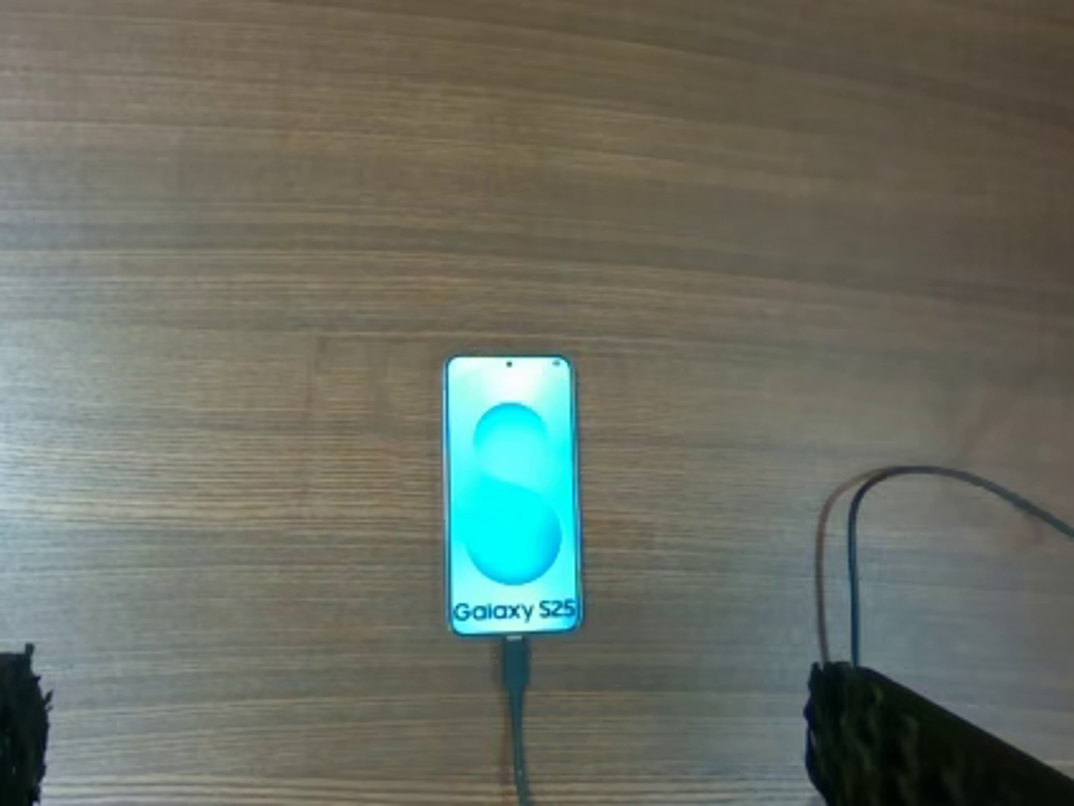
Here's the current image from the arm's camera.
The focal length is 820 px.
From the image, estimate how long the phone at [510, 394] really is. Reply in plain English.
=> Best guess, 14.4 centimetres.
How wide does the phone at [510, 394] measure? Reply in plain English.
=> Just about 7.0 centimetres.
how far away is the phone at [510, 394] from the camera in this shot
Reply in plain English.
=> It's about 43.7 centimetres away.
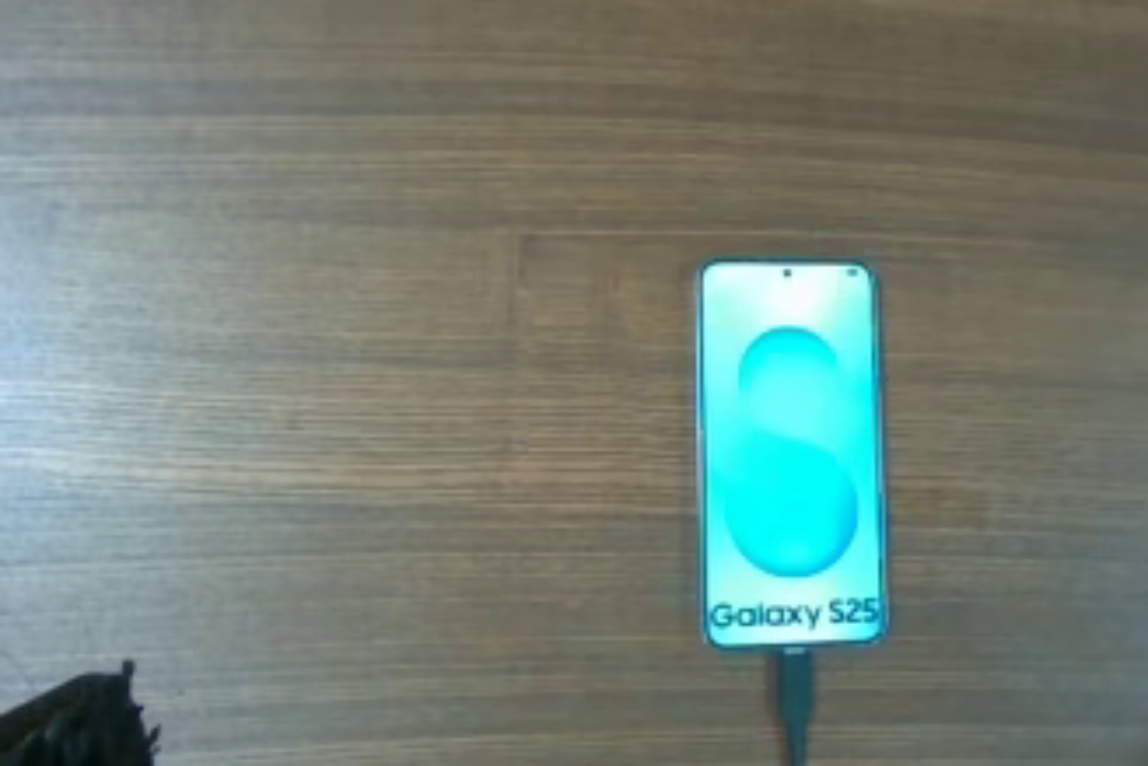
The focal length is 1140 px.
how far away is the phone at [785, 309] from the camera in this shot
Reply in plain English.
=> It's about 43.7 centimetres away.
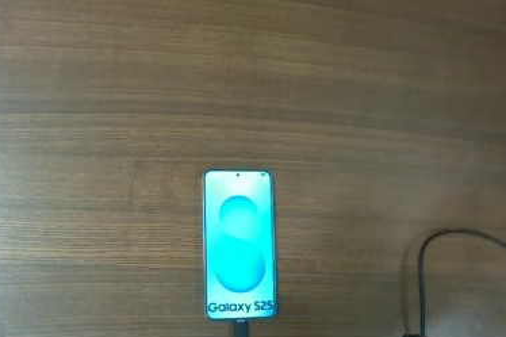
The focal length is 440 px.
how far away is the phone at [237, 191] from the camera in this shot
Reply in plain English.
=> It's about 43.6 centimetres away.
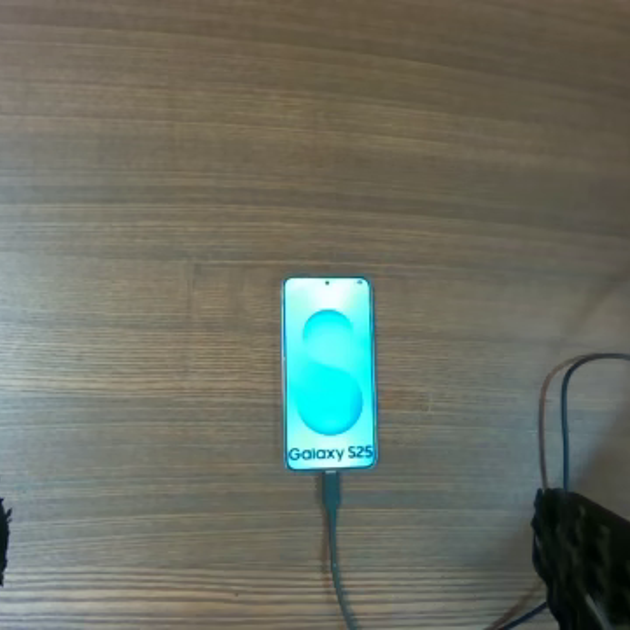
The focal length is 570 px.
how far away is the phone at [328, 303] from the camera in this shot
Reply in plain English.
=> It's about 43.7 centimetres away.
